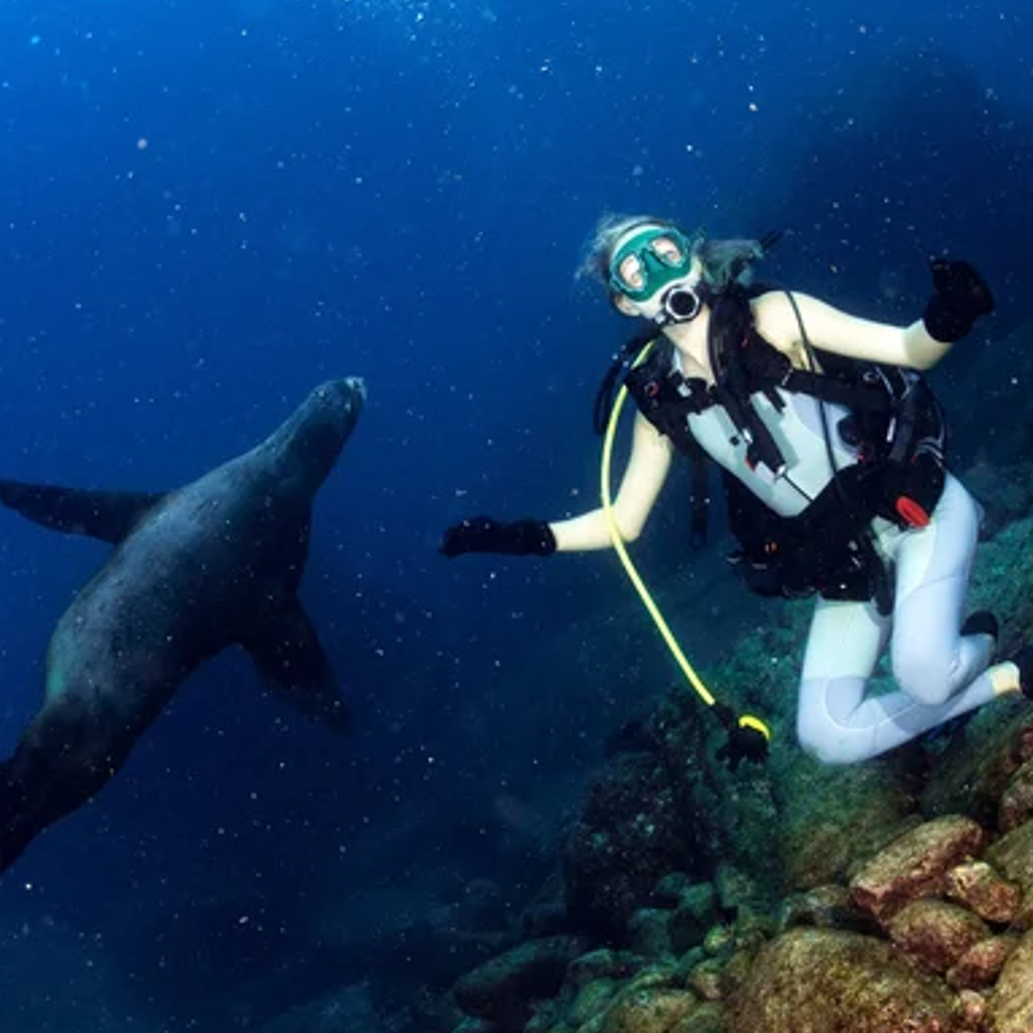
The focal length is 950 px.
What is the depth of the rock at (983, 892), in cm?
314.6
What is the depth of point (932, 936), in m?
3.064
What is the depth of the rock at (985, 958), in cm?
286.9
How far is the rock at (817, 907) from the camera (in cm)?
371.9
